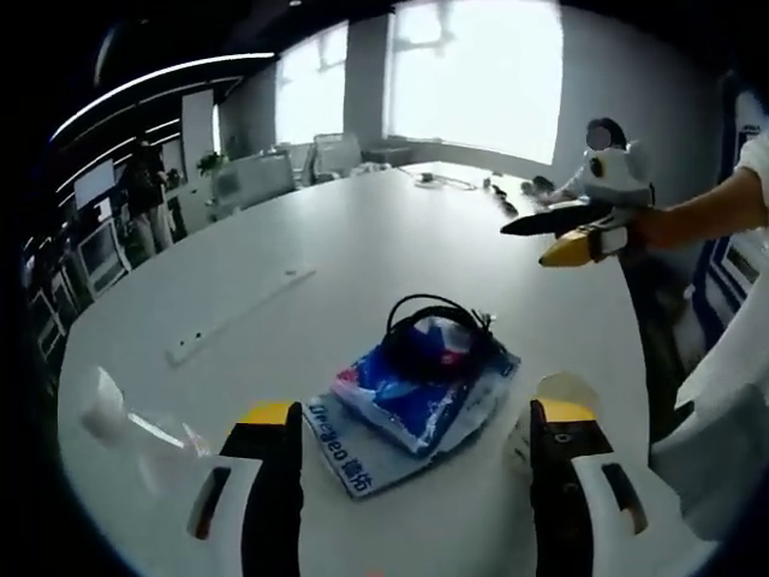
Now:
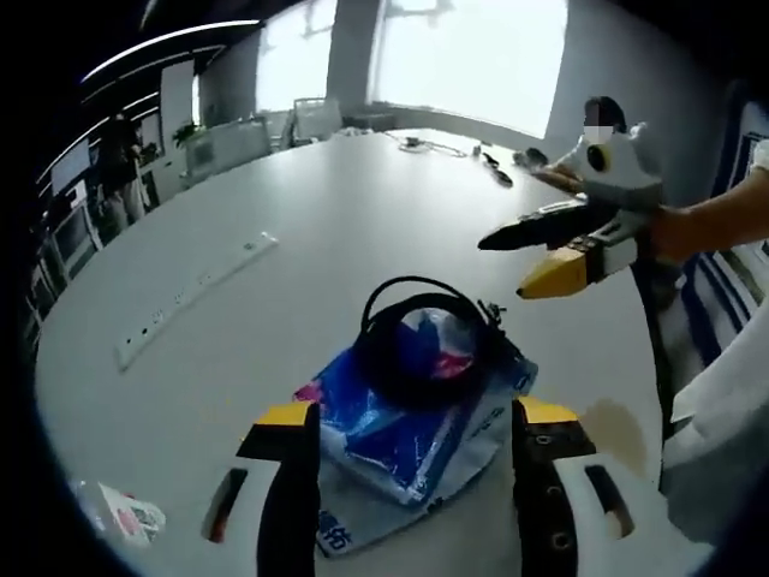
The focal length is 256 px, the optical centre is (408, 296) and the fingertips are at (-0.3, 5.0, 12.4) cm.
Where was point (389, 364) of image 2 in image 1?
[407, 353]
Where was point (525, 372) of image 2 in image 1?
[509, 362]
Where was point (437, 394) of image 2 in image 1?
[444, 374]
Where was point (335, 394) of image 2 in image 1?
[369, 374]
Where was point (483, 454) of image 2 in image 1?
[476, 419]
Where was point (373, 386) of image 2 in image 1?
[395, 368]
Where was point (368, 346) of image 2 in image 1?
[392, 341]
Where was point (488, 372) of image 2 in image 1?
[481, 361]
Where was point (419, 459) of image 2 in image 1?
[428, 419]
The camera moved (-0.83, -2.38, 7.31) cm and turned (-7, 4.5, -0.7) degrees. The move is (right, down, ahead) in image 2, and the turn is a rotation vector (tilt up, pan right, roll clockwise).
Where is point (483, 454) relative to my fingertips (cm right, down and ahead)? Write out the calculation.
In image 1: (476, 419)
Lens distortion: too large to triangulate
Depth ≈ 14.8 cm
Right of the camera ≈ 5.2 cm
Down from the camera ≈ 11.1 cm
Offset = (right, down, depth) - fingertips = (5.2, 11.1, 14.8) - (-0.3, 5.0, 12.4) = (5.5, 6.1, 2.4) cm
Between the fingers? no
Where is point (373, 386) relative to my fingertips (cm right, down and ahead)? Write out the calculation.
In image 1: (395, 368)
Lens distortion: small
Corrected for the turn = (395, 368) rotated by (7, -4.5, 0.7) degrees = (375, 335)
Parallax in y = 335 - 386 = -51 px
Pixels from centre = 335 - 296 = 39 px
Depth = (focal length · move down - pixels from centre · move ahead) / parallax = (256 · (-2.38) - 39 · 7.31) / (-51) = (-609.28 - 285.09) / (-51) = -894.37 / (-51) = 17.5 cm
Right of the camera ≈ -2.5 cm
Down from the camera ≈ 6.5 cm
Offset = (right, down, depth) - fingertips = (-2.5, 6.5, 17.5) - (-0.3, 5.0, 12.4) = (-2.2, 1.5, 5.1) cm
Between the fingers? no
